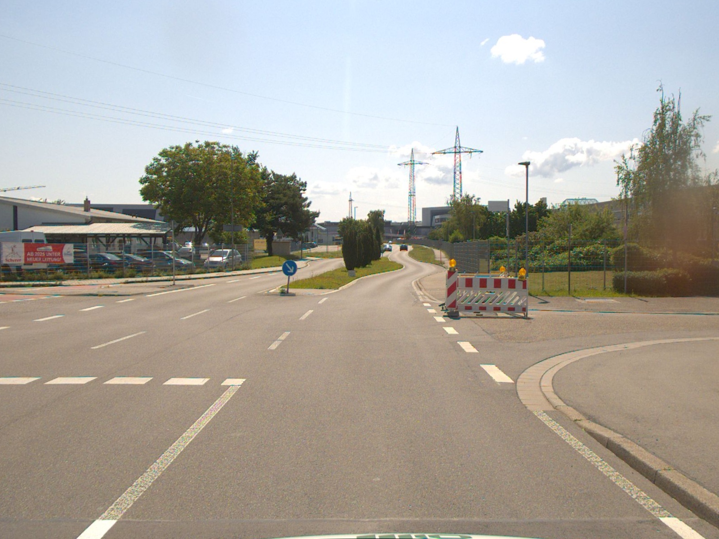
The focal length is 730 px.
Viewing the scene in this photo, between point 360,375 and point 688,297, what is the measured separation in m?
20.2

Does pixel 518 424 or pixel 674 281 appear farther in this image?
pixel 674 281

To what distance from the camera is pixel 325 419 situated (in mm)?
7069

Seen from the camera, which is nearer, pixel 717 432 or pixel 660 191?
pixel 717 432

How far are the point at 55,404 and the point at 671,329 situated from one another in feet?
44.4

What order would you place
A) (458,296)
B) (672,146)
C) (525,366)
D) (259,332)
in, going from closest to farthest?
(525,366)
(259,332)
(458,296)
(672,146)

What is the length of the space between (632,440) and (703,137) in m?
30.1

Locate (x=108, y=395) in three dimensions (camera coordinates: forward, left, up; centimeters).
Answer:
(814, 278, -134)

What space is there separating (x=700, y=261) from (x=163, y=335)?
77.7ft

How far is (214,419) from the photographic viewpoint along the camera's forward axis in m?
7.07

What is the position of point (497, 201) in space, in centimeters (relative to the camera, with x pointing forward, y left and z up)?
(3018, -577, 273)

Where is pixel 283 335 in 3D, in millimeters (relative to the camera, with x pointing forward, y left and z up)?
(14536, 1508, -1254)

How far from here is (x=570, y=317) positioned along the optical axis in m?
19.4

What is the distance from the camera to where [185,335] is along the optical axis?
14.4 meters

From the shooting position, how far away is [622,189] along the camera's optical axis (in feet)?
106

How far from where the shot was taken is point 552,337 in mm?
14819

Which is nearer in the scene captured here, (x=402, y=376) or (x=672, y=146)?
(x=402, y=376)

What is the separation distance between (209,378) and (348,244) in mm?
45678

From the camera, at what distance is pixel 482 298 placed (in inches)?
967

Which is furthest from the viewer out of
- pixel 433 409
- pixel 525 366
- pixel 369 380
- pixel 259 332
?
pixel 259 332

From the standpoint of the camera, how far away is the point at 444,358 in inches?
453

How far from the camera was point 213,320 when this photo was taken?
17.5 m

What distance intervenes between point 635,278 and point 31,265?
98.7ft
